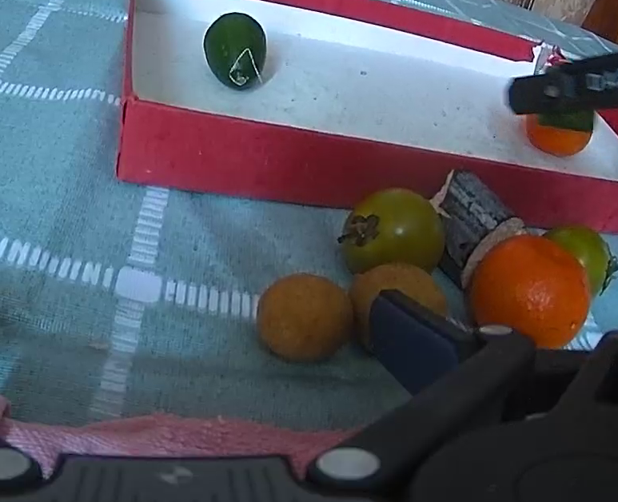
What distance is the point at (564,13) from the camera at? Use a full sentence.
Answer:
Looking through the camera, the point at (564,13) is about 115.0 centimeters away.
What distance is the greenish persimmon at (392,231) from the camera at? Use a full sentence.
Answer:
Looking through the camera, the greenish persimmon at (392,231) is about 18.7 centimeters away.
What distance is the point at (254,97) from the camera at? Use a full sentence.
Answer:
Looking through the camera, the point at (254,97) is about 27.8 centimeters away.
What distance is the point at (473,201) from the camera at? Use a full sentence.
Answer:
Looking through the camera, the point at (473,201) is about 20.7 centimeters away.
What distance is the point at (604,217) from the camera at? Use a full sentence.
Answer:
Looking through the camera, the point at (604,217) is about 27.2 centimeters away.
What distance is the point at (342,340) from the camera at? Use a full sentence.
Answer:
Looking through the camera, the point at (342,340) is about 16.7 centimeters away.
